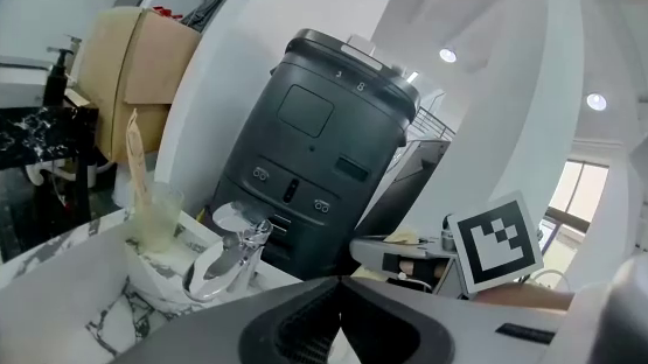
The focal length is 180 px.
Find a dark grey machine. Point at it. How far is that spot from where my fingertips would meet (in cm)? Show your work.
Where the fingertips would meet: pixel (349, 270), depth ≈ 11.0 cm
Dark grey machine: pixel (324, 131), depth ≈ 53.2 cm
Forward = object depth − fingertip depth = 53.2 − 11.0 = 42.2 cm
Right of the fingertips ≈ -4.9 cm
Down from the fingertips ≈ -23.5 cm
Straight-line distance = √(forward² + right² + down²) = √(42.2² + (-4.9)² + (-23.5)²) = 48.5 cm
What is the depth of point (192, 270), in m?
0.116
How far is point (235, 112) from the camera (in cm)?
67.1
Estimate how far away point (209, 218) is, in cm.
61.7
